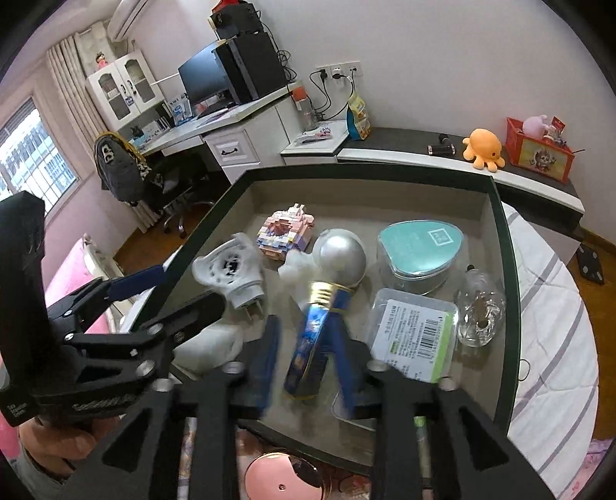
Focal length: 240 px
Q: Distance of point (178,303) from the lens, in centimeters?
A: Approx. 21.5 centimeters
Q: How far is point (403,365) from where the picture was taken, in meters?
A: Approx. 0.116 meters
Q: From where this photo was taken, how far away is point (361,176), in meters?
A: Approx. 0.222 meters
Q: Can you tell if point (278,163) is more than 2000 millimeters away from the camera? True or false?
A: False
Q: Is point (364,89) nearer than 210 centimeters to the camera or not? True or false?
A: True
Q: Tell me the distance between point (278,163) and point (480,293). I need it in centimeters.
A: Approx. 116.2 centimeters
